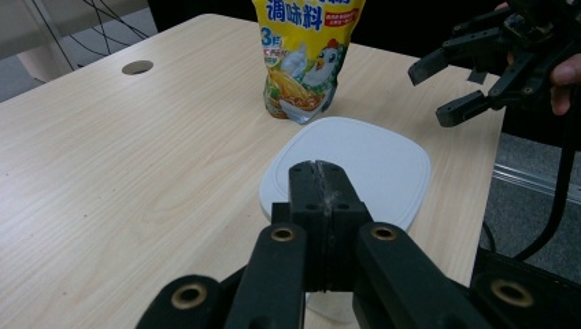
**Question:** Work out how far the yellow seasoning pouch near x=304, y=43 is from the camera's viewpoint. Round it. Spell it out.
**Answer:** thirty centimetres

